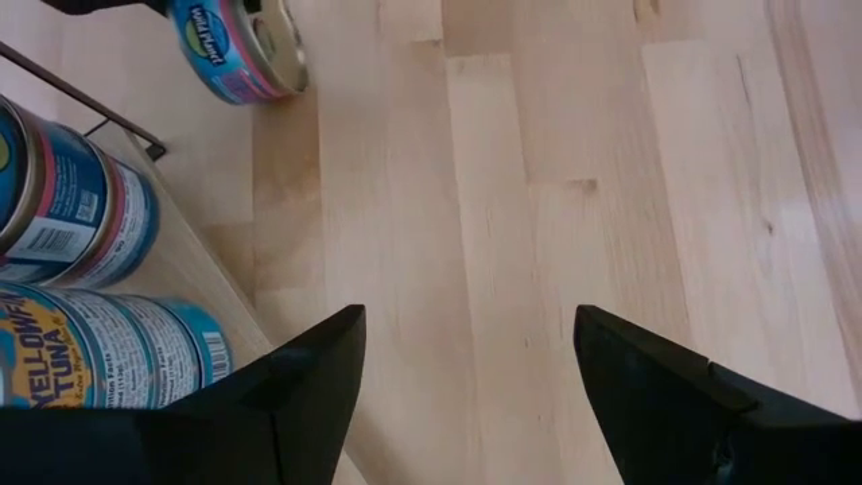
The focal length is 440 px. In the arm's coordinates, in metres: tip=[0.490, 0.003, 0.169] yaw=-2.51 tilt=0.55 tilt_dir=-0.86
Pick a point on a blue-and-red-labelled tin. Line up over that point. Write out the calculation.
Blue-and-red-labelled tin: pixel (240, 45)
Where the gripper would land: (464, 330)
Offset right in the image ≈ -0.117 m
Offset up in the image ≈ 0.148 m
Image right, in the arm's axes = (cos(yaw), sin(yaw)) = (cos(-2.51), sin(-2.51)) = (-0.807, -0.590)
Image up, in the arm's axes = (-sin(yaw), cos(yaw)) = (0.590, -0.807)
Move = offset right × image right + offset up × image up = -0.117 × (-0.807, -0.590) + 0.148 × (0.590, -0.807) = (0.182, -0.050) m
Target = tip + move = (0.490, 0.003) + (0.182, -0.050) = (0.672, -0.047) m
Distance to move = √(0.182² + (-0.050)²) = 0.189 m
Lined up to begin with (within 0.02 m)? 0.189 ≥ 0.02, so no
